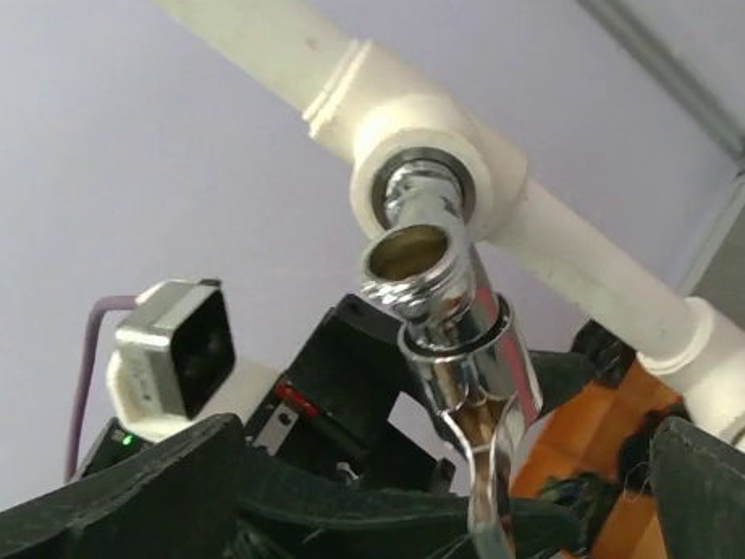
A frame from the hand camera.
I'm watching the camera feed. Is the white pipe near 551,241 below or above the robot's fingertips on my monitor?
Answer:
Above.
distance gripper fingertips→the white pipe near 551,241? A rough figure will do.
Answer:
~101 mm.
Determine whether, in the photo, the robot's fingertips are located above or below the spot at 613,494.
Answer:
Above.
